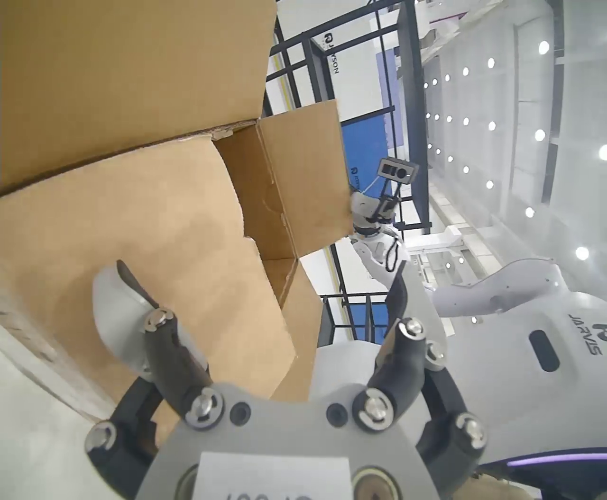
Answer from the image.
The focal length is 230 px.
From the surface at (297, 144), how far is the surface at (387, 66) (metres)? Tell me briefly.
Just about 2.86 m.
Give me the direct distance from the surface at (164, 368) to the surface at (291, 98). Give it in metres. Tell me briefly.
Around 3.24 m, point to point.
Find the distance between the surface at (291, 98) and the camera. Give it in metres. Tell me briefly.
Close to 2.68 m.
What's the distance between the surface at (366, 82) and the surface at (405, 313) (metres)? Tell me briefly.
About 3.09 m.
